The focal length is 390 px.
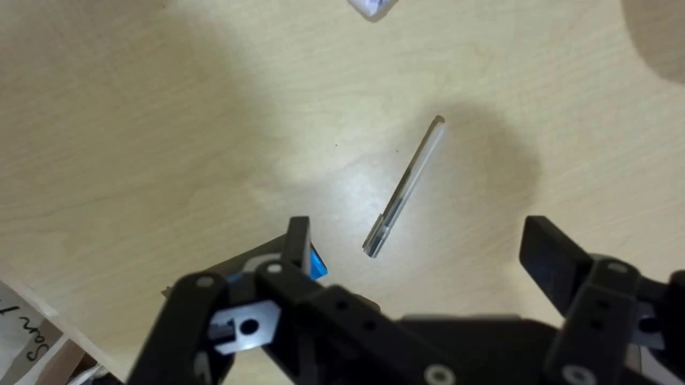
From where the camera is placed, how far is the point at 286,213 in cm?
34.4

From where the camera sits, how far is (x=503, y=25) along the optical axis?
0.289 m

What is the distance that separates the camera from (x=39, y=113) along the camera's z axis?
28.1 cm

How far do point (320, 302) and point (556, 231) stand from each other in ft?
0.314

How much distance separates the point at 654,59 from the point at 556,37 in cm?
9.0

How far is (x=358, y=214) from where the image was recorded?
0.354 metres

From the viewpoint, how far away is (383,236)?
1.182 ft

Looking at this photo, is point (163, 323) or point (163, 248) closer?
point (163, 323)

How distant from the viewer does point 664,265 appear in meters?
0.429

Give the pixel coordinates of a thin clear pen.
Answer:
(404, 187)

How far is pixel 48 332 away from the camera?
438mm

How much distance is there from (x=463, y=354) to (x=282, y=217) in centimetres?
27.3

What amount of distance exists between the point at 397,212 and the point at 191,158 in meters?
0.178

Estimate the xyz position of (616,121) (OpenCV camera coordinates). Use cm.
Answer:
(23.3, -6.2, 33.7)

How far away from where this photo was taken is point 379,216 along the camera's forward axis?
14.05 inches

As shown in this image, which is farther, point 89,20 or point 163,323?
point 89,20

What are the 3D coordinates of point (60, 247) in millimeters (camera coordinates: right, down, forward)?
(-243, 46, 335)

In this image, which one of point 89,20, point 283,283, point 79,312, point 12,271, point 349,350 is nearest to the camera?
point 349,350
